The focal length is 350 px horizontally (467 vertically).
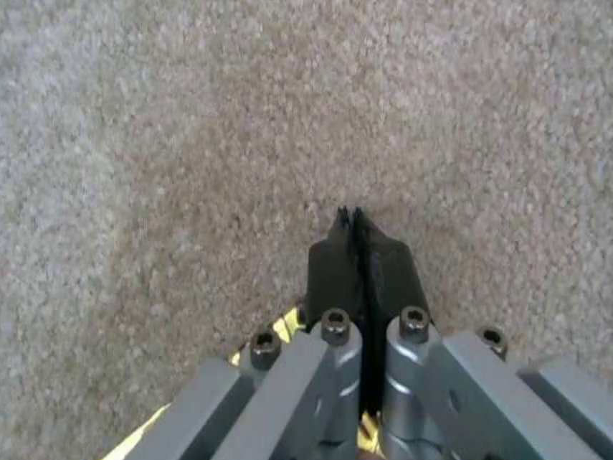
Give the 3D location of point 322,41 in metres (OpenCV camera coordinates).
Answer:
(0.006, -0.051, 0.125)

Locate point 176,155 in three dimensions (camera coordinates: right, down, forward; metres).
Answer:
(-0.045, -0.020, 0.125)

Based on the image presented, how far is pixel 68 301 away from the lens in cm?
12.4

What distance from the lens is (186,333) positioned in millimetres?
123

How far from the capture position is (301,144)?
0.408 ft

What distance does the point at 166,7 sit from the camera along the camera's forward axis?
128 mm

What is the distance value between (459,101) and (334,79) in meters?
0.045

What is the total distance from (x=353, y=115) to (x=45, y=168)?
4.31 inches

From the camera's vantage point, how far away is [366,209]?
0.125 metres

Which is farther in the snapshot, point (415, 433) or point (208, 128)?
point (208, 128)

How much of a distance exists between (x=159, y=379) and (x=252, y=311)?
37 millimetres

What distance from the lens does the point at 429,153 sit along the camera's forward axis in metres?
0.123

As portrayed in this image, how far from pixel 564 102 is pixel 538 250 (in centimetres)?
4.2

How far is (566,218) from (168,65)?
0.148 metres

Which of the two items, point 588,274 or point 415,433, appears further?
point 588,274

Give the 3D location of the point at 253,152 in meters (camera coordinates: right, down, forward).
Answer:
(-0.018, -0.020, 0.125)

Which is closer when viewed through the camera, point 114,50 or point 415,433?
point 415,433

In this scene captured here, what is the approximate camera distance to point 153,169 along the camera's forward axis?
12.5cm

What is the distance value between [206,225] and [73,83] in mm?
61

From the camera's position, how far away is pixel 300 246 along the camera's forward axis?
0.405 feet

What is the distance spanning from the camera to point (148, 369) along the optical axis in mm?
124
